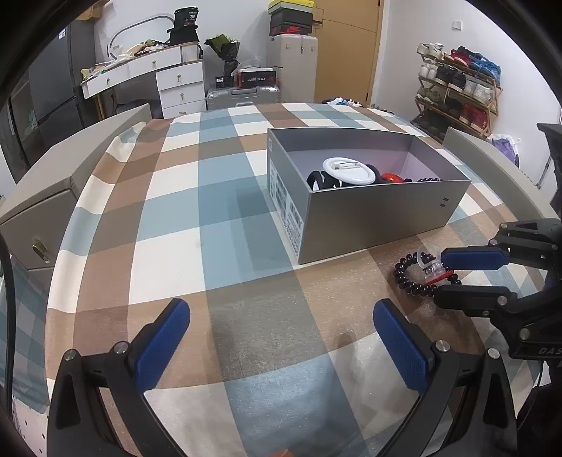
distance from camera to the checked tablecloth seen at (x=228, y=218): 18.7 centimetres
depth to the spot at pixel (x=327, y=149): 19.8 centimetres
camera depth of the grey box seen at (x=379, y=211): 13.6 centimetres
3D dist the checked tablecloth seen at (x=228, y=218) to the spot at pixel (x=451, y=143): 58.9 centimetres
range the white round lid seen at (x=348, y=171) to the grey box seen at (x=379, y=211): 4.1 centimetres
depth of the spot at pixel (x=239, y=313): 13.1 centimetres
